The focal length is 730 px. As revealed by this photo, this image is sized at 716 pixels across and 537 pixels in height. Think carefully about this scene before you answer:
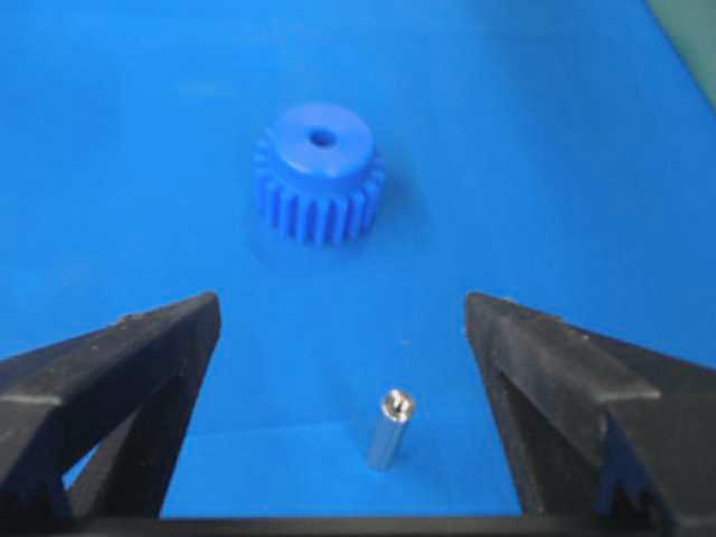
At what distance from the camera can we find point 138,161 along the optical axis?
0.38 meters

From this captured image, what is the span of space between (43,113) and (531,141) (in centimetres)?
26.8

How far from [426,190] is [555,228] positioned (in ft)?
0.23

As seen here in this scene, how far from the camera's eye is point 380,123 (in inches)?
16.10

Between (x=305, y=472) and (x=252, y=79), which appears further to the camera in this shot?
(x=252, y=79)

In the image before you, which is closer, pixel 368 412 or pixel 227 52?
pixel 368 412

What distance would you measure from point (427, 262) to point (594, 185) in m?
0.11

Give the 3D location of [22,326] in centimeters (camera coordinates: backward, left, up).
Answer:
(-31.5, 14.3, -2.0)

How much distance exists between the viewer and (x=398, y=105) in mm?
417

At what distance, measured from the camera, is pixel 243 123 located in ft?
1.30

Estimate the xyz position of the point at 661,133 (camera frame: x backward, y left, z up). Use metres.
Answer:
(-0.422, -0.179, 0.084)

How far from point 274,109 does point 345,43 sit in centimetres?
7.1

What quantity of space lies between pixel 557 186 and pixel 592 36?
0.14 m

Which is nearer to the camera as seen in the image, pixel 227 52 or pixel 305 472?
pixel 305 472

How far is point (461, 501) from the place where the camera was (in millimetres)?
284

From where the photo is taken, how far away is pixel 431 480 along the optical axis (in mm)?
289

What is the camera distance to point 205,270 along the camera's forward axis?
34.0 cm

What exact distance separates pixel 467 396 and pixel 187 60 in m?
0.26

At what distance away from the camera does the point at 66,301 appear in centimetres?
32.5

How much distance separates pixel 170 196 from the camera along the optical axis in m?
0.36

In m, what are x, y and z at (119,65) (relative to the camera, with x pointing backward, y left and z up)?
(-0.420, 0.135, 0.123)
